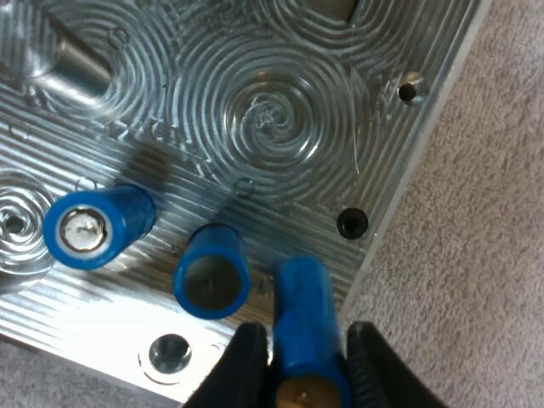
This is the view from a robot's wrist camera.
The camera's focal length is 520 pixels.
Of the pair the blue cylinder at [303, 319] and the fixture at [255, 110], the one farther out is the fixture.
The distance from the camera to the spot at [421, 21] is 0.161 meters.
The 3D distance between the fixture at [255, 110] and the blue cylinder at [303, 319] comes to 0.074 meters.
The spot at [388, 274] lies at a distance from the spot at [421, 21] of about 0.109 meters.
